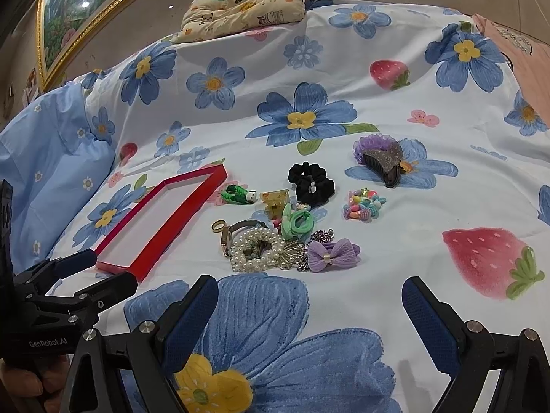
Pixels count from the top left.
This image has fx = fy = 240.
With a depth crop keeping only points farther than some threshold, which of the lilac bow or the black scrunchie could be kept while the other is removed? The black scrunchie.
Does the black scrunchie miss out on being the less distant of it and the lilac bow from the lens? Yes.
